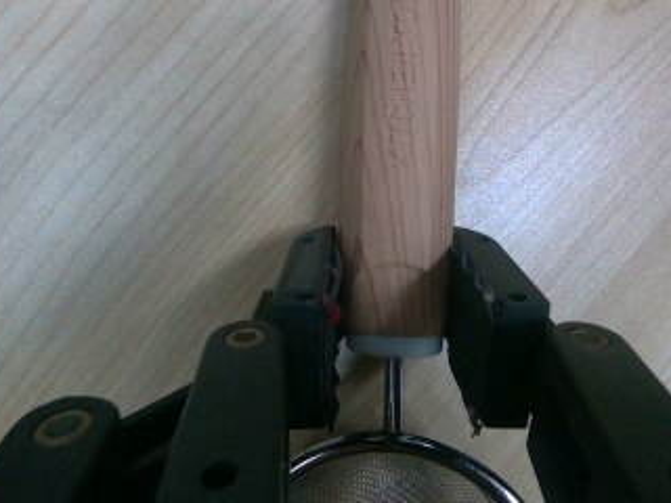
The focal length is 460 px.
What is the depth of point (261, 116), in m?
0.106
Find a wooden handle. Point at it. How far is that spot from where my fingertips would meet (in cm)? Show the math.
Where the fingertips would meet: pixel (388, 259), depth ≈ 11.2 cm
Wooden handle: pixel (405, 30), depth ≈ 8.0 cm
Ahead = object depth - fingertip depth = 8.0 - 11.2 = -3.2 cm
Right of the fingertips ≈ 0.0 cm
Down from the fingertips ≈ -4.1 cm
Distance = √(ahead² + right² + down²) = √((-3.2)² + 0.0² + (-4.1)²) = 5.2 cm
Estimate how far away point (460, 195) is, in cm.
11.3
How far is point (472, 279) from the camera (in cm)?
7.5
